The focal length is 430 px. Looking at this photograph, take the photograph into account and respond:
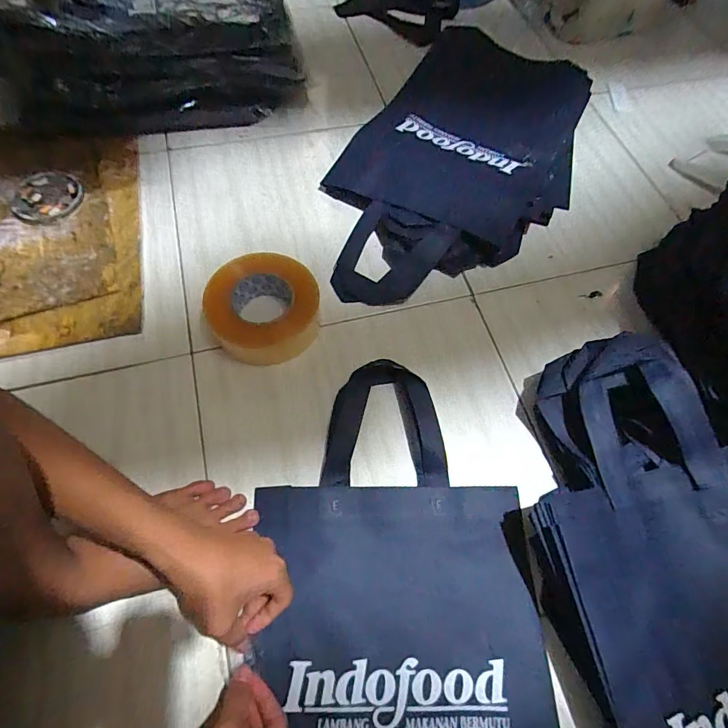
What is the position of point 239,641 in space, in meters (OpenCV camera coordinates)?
(-0.117, 0.262, 0.409)

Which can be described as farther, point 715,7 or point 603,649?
point 715,7

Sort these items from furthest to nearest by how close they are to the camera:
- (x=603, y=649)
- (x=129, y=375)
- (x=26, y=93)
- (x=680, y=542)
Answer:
(x=26, y=93), (x=129, y=375), (x=680, y=542), (x=603, y=649)

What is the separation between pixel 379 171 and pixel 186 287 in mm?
356

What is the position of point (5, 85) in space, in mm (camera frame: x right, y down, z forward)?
(-626, -486, 757)

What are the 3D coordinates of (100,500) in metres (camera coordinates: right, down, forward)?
(-0.207, 0.107, 0.341)

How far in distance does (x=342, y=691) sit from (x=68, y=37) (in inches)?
35.74

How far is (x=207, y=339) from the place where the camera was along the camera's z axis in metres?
0.57

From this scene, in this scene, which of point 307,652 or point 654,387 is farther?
point 654,387

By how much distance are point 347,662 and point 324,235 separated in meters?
0.54

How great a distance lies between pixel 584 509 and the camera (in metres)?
0.45

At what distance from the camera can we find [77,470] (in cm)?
34.1

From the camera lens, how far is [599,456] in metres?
0.47

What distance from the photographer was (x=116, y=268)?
0.61 meters

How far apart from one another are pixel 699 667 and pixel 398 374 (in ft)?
1.34

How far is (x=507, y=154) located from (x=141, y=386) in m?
0.68

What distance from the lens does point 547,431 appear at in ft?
1.73

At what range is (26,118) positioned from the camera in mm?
804

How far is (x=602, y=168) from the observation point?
2.523 ft

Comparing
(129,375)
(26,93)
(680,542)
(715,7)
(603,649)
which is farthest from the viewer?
(715,7)

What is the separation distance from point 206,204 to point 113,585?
1.776 ft

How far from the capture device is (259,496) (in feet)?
1.60

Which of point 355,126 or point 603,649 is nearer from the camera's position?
point 603,649
